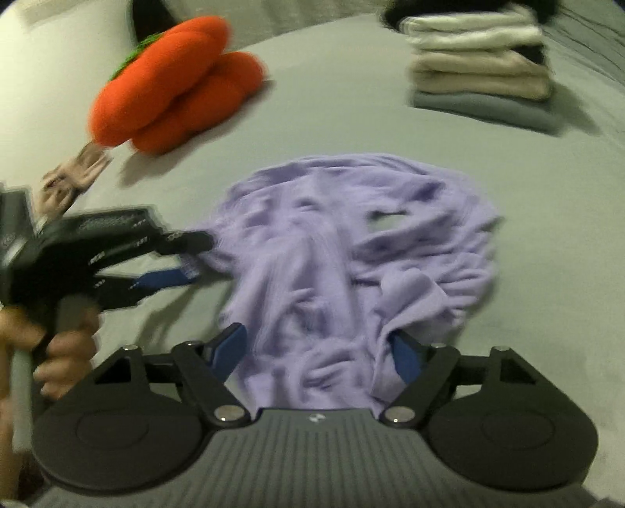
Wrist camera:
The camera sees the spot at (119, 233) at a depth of 147mm.
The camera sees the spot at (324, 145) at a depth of 323mm.
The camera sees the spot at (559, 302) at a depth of 140mm.
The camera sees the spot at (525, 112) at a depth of 229mm.
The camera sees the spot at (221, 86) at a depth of 455mm.
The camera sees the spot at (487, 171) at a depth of 223mm.
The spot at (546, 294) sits 147mm from the camera.
